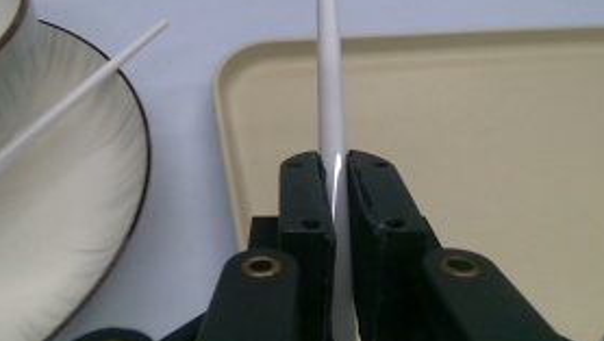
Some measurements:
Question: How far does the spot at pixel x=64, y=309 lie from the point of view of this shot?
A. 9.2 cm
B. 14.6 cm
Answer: B. 14.6 cm

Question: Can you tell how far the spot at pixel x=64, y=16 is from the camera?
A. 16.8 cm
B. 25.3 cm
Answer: B. 25.3 cm

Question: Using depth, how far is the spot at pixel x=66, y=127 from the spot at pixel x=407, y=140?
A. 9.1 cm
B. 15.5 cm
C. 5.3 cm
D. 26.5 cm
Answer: B. 15.5 cm

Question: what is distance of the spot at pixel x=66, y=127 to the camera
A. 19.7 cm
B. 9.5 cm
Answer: A. 19.7 cm

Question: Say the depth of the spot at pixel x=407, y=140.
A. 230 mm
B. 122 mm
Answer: A. 230 mm

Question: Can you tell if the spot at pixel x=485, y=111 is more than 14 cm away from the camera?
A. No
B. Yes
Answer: B. Yes

